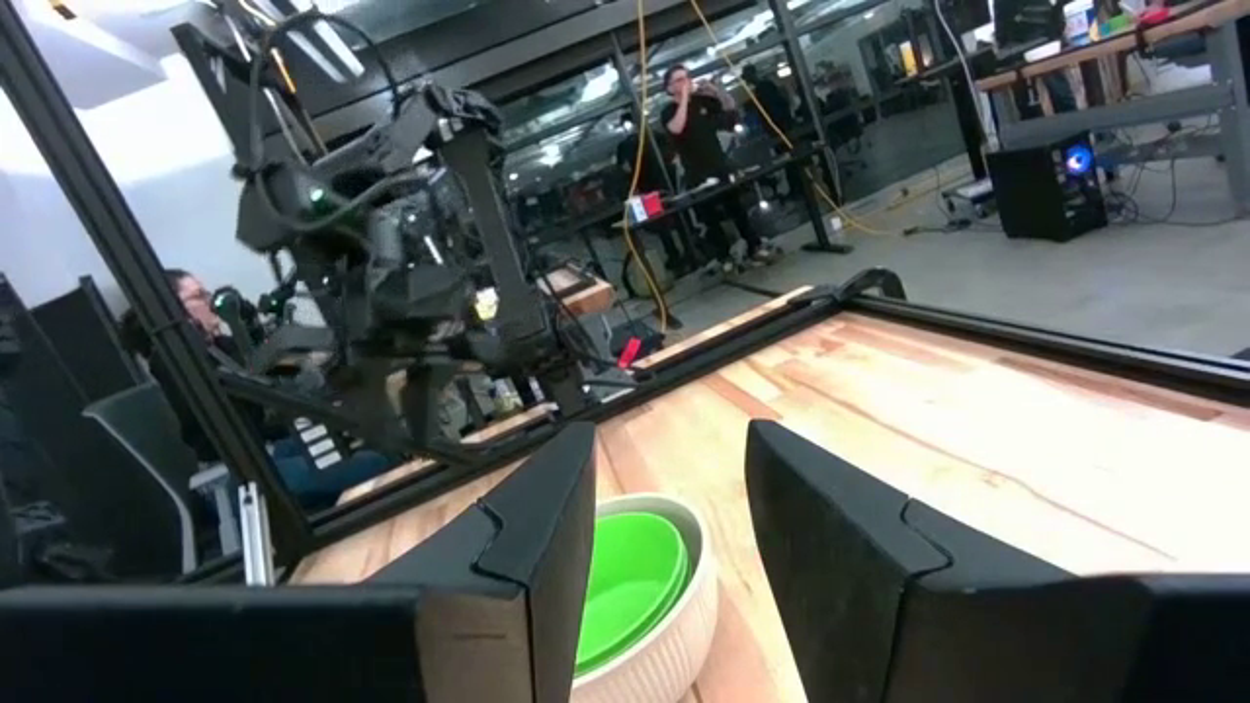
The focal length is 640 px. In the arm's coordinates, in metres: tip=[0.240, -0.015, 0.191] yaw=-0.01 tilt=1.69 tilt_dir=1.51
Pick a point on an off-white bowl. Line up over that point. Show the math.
Off-white bowl: pixel (649, 674)
Where the gripper would land: below the picture
Gap right in the picture ≈ -0.066 m
Gap up in the picture ≈ 0.148 m
Picture right, in the arm's axes = (cos(yaw), sin(yaw)) = (cos(-0.01), sin(-0.01)) = (1.000, -0.010)
Picture up, in the arm's axes = (-sin(yaw), cos(yaw)) = (0.010, 1.000)
Move = gap right × picture right + gap up × picture up = -0.066 × (1.000, -0.010) + 0.148 × (0.010, 1.000) = (-0.065, 0.149) m
Target = tip + move = (0.240, -0.015) + (-0.065, 0.149) = (0.175, 0.134) m
Distance to move = √((-0.065)² + 0.149²) = 0.163 m
Lined up before moving (within 0.02 m)? 0.163 ≥ 0.02, so no
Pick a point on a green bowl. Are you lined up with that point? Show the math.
Green bowl: pixel (639, 559)
Where the gripper would land: below the picture
Gap right in the picture ≈ -0.066 m
Gap up in the picture ≈ 0.233 m
Picture right, in the arm's axes = (cos(yaw), sin(yaw)) = (cos(-0.01), sin(-0.01)) = (1.000, -0.010)
Picture up, in the arm's axes = (-sin(yaw), cos(yaw)) = (0.010, 1.000)
Move = gap right × picture right + gap up × picture up = -0.066 × (1.000, -0.010) + 0.233 × (0.010, 1.000) = (-0.064, 0.234) m
Target = tip + move = (0.240, -0.015) + (-0.064, 0.234) = (0.176, 0.219) m
Distance to move = √((-0.064)² + 0.234²) = 0.243 m
Lined up (within 0.02 m)? 0.243 ≥ 0.02, so no
